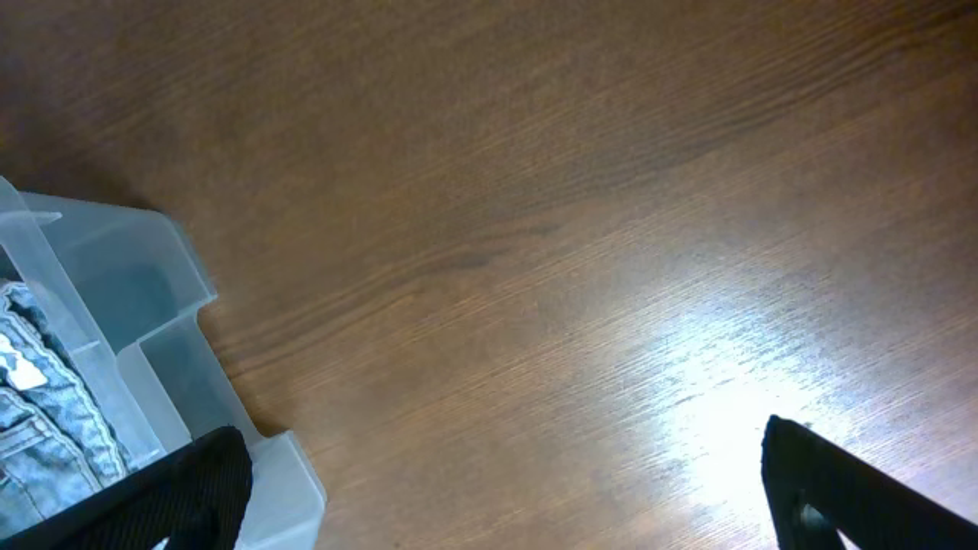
For alignment with the denim @ (49, 480), the direction of travel is left.
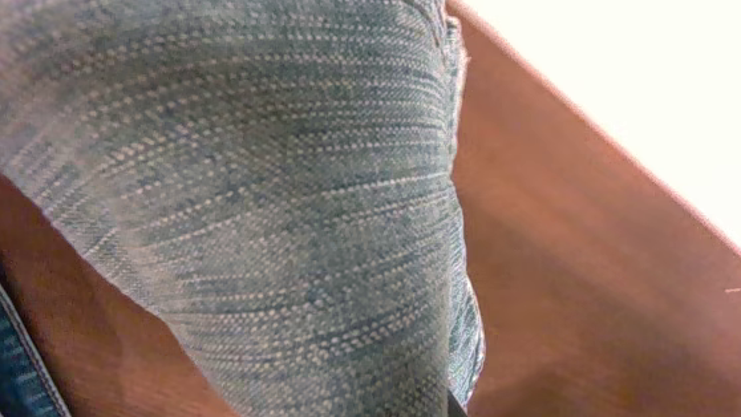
For alignment with the denim @ (219, 129), the direction of travel is left.
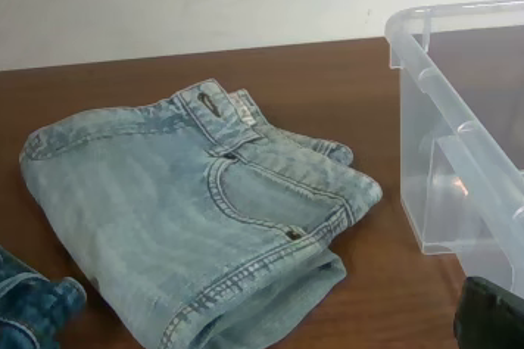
For alignment with the denim @ (199, 202), the direction of travel is left.
